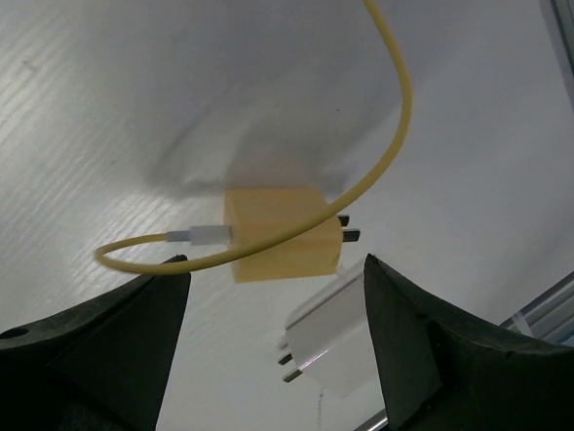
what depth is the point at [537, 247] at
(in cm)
25.8
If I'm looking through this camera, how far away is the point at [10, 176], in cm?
14.8
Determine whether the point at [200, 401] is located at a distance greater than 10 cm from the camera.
Yes
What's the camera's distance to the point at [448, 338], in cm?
7.3
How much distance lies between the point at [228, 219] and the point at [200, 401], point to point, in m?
0.148
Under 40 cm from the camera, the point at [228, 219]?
Yes
